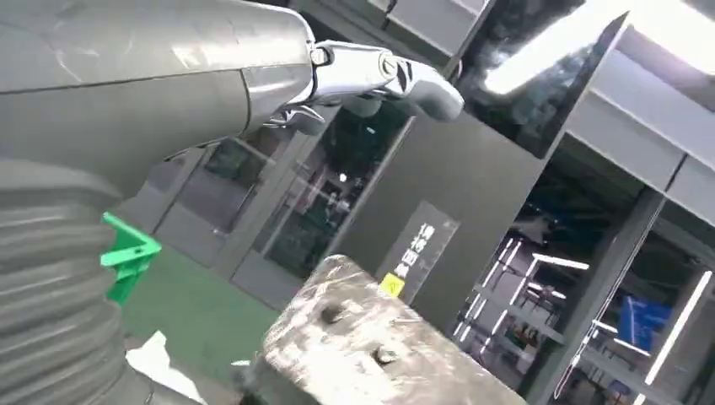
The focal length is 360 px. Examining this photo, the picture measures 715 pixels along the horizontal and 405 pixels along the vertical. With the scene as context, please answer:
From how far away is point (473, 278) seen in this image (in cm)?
34.7

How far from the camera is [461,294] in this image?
1.131ft
